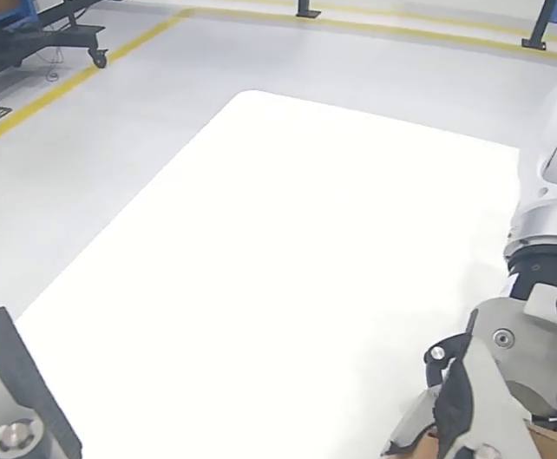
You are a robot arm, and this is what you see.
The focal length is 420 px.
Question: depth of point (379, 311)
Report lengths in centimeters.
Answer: approx. 38.7 centimeters

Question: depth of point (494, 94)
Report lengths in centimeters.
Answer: approx. 228.3 centimeters

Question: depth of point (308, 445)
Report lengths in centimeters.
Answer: approx. 28.2 centimeters

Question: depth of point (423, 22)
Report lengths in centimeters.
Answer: approx. 299.1 centimeters

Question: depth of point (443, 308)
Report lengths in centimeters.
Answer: approx. 39.6 centimeters

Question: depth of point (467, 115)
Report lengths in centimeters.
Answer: approx. 210.8 centimeters

